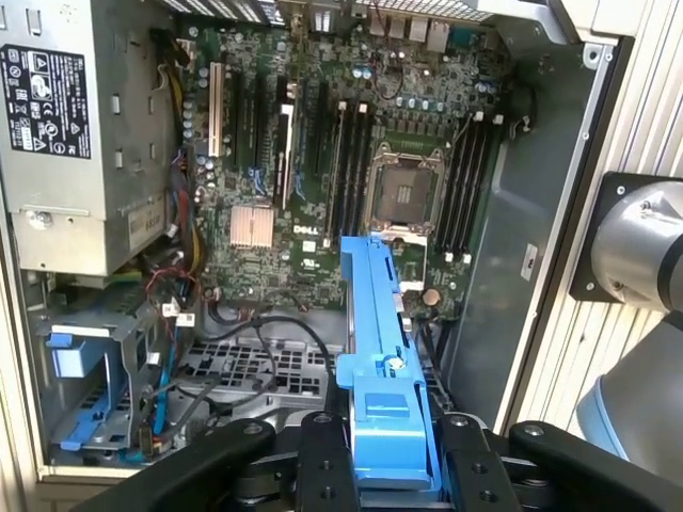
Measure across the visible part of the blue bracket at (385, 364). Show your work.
Actual size ≈ 2.9 cm
Edge pixels: (336, 375), (418, 358)
Size in pixels = √((418 - 336)² + (375 - 358)²) = 84 px
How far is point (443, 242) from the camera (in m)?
0.47
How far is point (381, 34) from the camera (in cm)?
39.2
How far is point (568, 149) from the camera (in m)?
0.31
